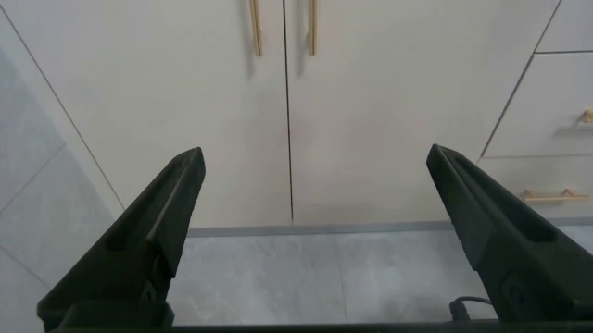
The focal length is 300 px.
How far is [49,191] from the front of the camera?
0.561 m

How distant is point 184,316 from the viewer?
73.5cm

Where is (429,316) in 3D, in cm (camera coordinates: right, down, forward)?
(32.6, 35.5, 72.0)

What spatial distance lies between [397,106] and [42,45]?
0.600 m

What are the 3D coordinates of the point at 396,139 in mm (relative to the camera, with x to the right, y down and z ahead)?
(204, -61, 605)

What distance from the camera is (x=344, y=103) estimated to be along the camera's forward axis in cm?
54.7

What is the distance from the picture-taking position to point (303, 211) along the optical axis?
754 millimetres

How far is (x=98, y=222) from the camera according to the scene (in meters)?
0.685

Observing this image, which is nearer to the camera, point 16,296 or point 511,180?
point 16,296

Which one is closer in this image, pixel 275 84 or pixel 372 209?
pixel 275 84

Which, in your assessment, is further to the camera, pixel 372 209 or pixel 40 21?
pixel 372 209

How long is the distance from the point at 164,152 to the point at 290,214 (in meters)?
0.327

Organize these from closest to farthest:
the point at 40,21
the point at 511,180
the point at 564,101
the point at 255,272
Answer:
the point at 40,21, the point at 564,101, the point at 511,180, the point at 255,272

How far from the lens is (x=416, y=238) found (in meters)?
0.870

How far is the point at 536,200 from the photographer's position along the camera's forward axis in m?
0.709

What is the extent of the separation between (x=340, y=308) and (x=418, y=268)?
0.788ft

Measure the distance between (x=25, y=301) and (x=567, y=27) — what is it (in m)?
0.992

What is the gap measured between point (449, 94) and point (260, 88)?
13.30 inches

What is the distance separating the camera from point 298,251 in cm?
85.2

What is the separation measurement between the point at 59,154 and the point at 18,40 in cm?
20.9

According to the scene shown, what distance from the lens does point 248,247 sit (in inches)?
34.05

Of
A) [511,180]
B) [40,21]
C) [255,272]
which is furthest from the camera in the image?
[255,272]

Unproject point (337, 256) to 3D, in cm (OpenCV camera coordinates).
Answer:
(12.1, 24.2, 83.8)
